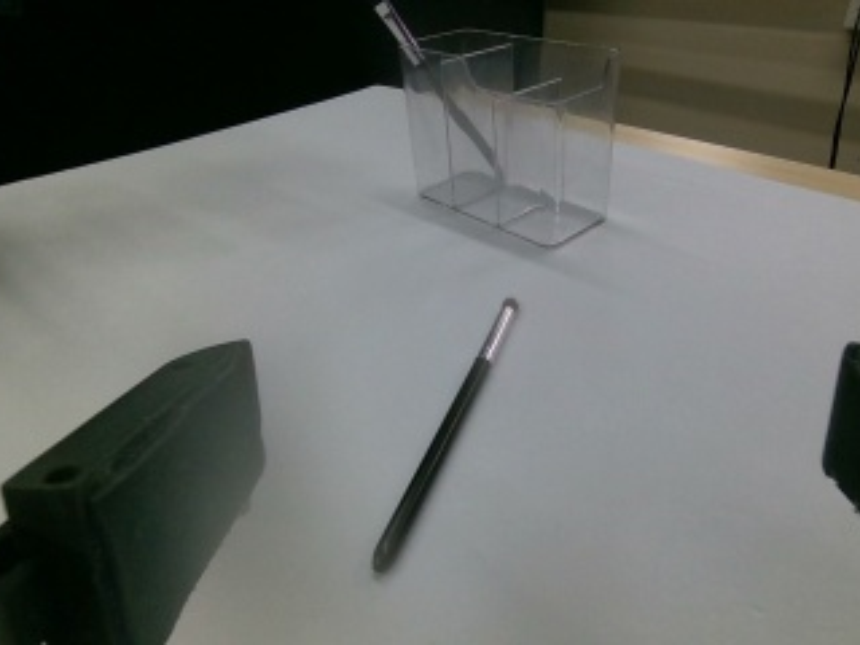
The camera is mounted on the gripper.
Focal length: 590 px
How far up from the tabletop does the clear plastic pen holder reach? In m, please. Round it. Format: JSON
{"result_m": 0.10}

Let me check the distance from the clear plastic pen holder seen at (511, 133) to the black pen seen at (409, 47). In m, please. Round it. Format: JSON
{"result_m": 0.09}

